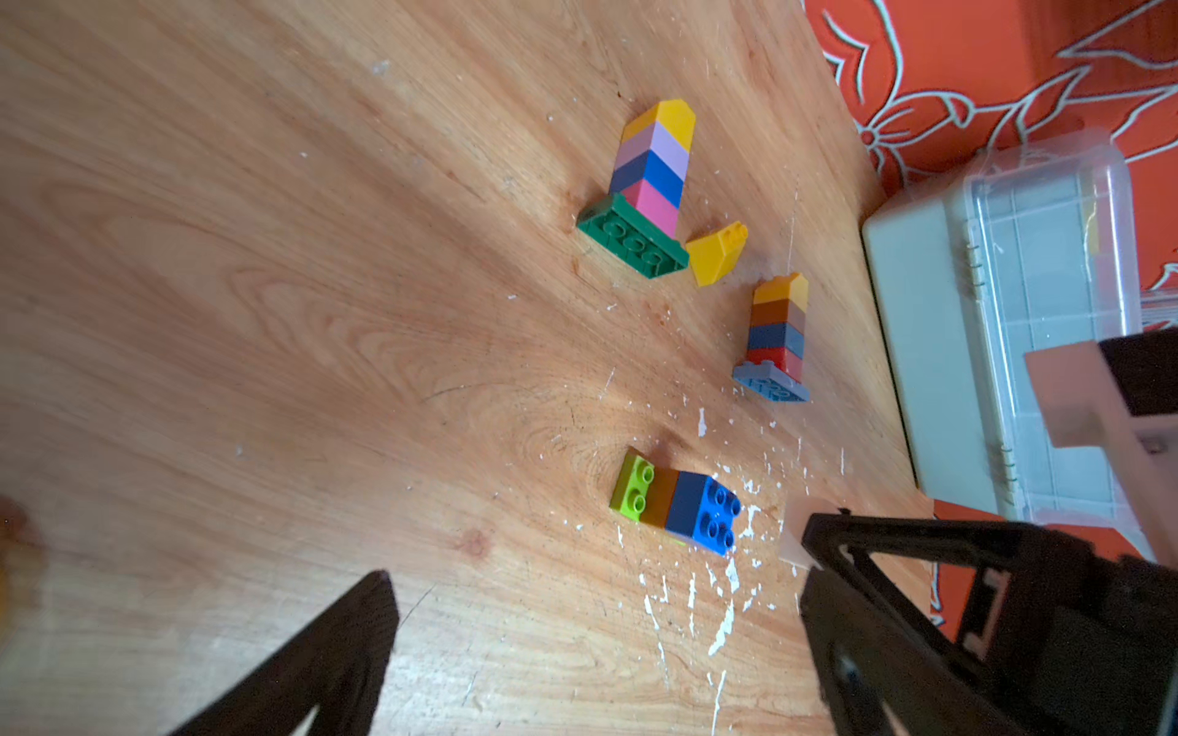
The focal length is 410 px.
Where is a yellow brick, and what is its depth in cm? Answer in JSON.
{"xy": [713, 251], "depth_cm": 28.3}
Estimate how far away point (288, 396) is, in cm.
14.7
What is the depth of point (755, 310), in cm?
34.6
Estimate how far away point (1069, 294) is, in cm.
41.0
